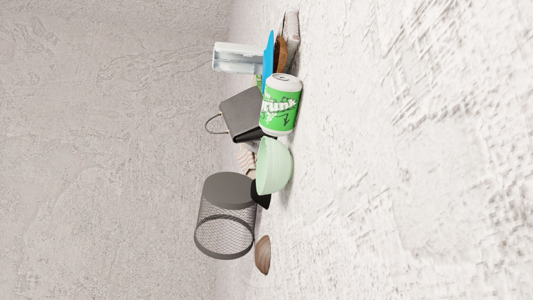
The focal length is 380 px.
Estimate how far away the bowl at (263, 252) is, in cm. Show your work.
Edge pixels: (265, 235), (265, 275)
Real size ≈ 12.1 cm
Size in the image = 275 − 235 = 40 px
Distance from the camera = focal length × real size / size in the image = 380 × 12.1 / 40 = 115.0 cm
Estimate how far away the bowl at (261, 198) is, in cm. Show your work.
Edge pixels: (250, 186), (269, 205)
Real size ≈ 8.6 cm
Size in the image = √((269 − 250)² + (205 − 186)²) = 27 px
Distance from the camera = focal length × real size / size in the image = 380 × 8.6 / 27 = 121.0 cm
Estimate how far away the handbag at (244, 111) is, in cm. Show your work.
Edge pixels: (204, 125), (261, 106)
Real size ≈ 18.1 cm
Size in the image = √((261 − 204)² + (125 − 106)²) = 60 px
Distance from the camera = focal length × real size / size in the image = 380 × 18.1 / 60 = 114.6 cm
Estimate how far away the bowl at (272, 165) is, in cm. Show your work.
Edge pixels: (265, 136), (263, 195)
Real size ≈ 14.9 cm
Size in the image = √((265 − 263)² + (195 − 136)²) = 59 px
Distance from the camera = focal length × real size / size in the image = 380 × 14.9 / 59 = 96.0 cm
